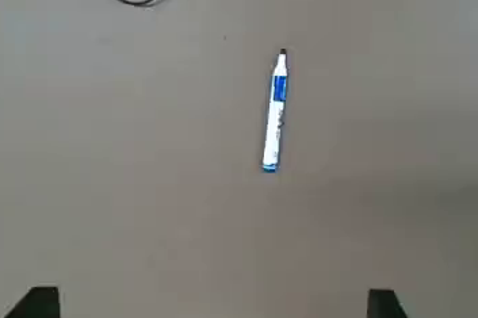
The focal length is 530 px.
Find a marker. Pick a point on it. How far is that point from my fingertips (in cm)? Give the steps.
Where the fingertips would meet: at (216, 296), depth ≈ 15.6 cm
Marker: at (279, 75), depth ≈ 57.6 cm
Ahead = object depth − fingertip depth = 57.6 − 15.6 = 42.0 cm
Right of the fingertips ≈ 4.6 cm
Down from the fingertips ≈ -10.7 cm
Straight-line distance = √(ahead² + right² + down²) = √(42.0² + 4.6² + (-10.7)²) = 43.6 cm
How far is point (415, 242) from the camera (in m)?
0.596
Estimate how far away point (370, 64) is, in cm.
57.9
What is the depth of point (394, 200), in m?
0.592
